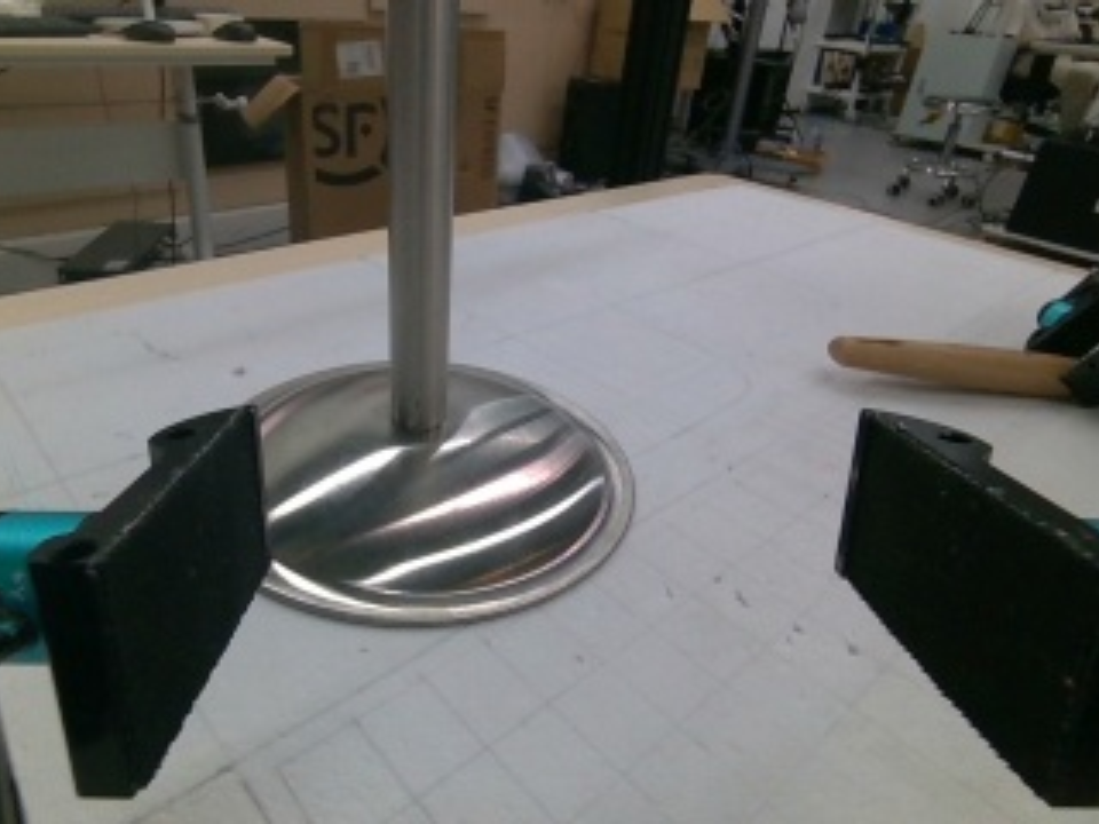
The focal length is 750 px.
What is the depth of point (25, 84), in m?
1.94
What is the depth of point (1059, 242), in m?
2.71
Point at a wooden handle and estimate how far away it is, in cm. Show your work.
Pixel: (970, 369)
Opposite edges: (828, 349), (1060, 378)
Apparent span = sqrt((1060 - 828)^2 + (378 - 349)^2) = 234 px
True span: about 10.4 cm
Depth = focal length * true span / apparent span = 750 * 10.4 / 234 = 33.3 cm
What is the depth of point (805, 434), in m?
0.30
